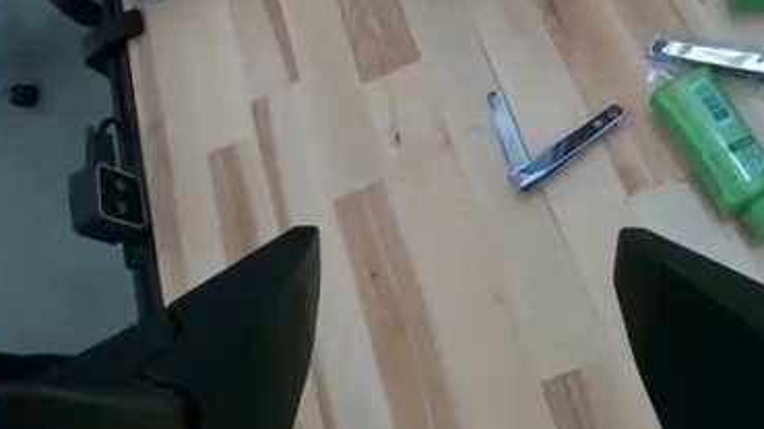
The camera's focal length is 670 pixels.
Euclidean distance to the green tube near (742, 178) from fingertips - 0.30 meters
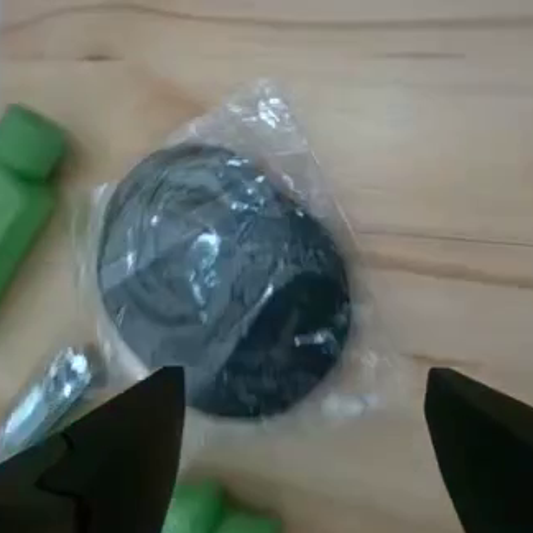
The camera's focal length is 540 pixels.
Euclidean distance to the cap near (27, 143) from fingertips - 0.14 meters
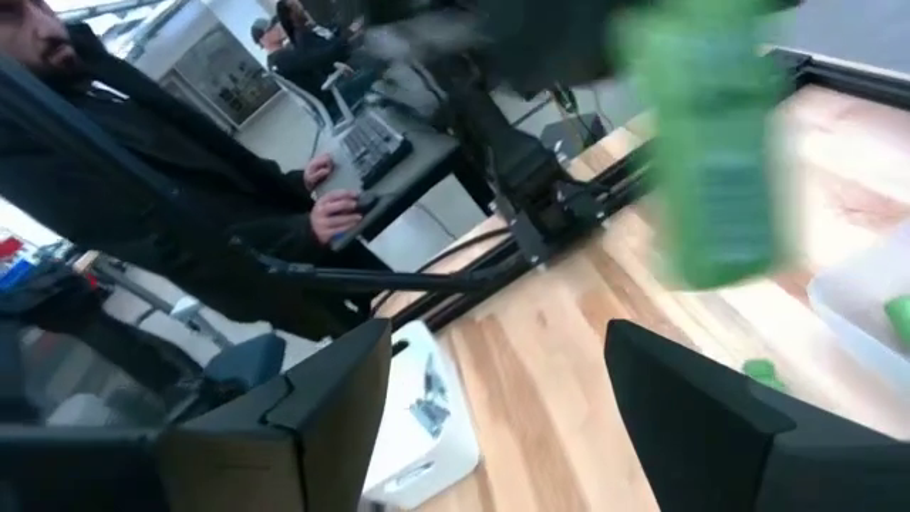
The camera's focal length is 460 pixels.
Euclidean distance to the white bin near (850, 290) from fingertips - 0.45 meters
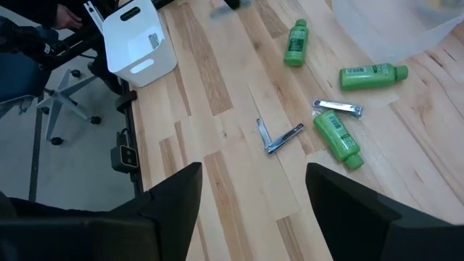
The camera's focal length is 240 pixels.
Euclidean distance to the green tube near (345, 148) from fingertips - 0.30 meters
